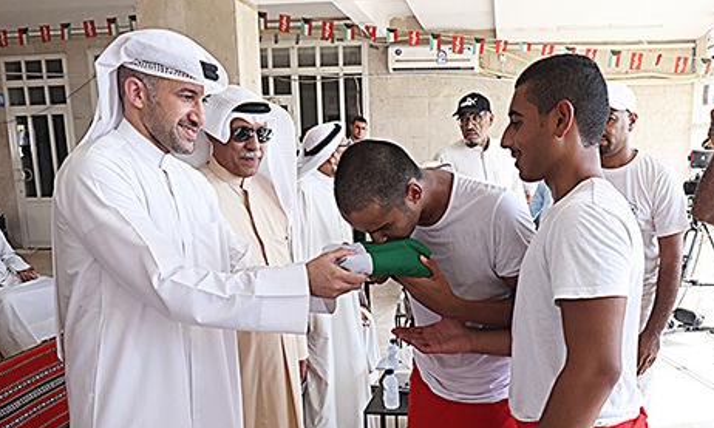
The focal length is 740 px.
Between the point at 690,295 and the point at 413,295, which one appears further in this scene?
the point at 690,295

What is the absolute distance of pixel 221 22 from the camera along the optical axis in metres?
4.37

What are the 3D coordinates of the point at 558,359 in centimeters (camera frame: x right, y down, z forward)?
(40, 28, 139)

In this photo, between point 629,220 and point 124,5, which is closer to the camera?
point 629,220

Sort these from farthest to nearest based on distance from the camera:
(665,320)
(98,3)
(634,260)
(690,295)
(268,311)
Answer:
(98,3)
(690,295)
(665,320)
(268,311)
(634,260)

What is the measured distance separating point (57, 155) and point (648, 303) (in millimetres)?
11585

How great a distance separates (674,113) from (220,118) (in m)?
8.85

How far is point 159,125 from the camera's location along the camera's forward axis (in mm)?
1920

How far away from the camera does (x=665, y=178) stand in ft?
9.03

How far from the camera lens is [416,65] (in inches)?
403

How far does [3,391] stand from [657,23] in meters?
8.02

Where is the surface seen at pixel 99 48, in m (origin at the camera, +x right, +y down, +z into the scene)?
(-3.92, -2.47, 12.14)

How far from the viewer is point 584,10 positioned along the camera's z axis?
24.8 ft

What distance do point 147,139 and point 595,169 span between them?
1.09 m

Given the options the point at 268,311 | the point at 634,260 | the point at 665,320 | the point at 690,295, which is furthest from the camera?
the point at 690,295

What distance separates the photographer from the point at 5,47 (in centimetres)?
1246

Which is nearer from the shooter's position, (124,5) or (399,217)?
(399,217)

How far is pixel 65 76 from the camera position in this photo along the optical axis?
1232 cm

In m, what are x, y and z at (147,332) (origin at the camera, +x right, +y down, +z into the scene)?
(-0.49, 0.29, 1.76)

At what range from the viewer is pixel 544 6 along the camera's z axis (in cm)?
747

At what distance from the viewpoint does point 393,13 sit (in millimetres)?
9498

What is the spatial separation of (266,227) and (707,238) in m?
6.17

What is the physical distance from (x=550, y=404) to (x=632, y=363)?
0.27 meters
